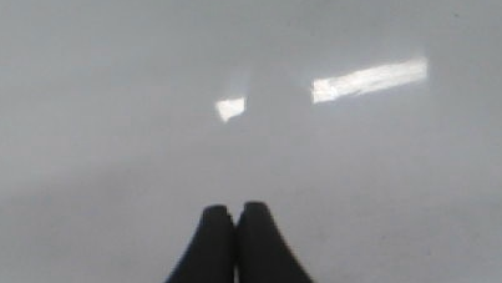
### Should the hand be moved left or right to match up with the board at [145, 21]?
Left.

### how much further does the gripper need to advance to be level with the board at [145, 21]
0.096 meters.

